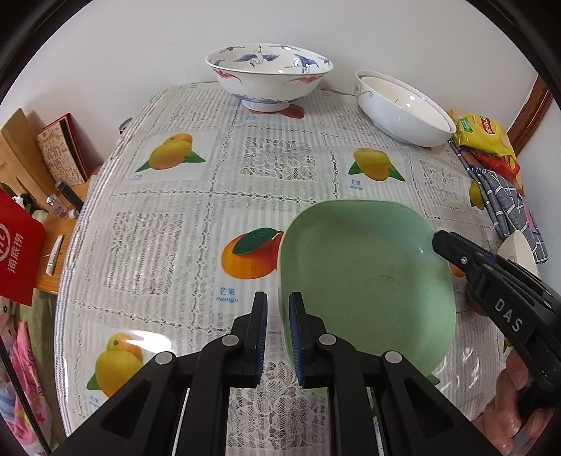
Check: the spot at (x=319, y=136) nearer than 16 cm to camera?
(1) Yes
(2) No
2
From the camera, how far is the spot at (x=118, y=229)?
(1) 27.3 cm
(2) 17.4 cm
2
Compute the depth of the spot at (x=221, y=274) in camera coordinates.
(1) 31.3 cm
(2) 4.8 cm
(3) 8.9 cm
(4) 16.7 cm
4
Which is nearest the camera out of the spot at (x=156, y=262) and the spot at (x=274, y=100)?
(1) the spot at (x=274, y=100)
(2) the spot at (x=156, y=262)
2
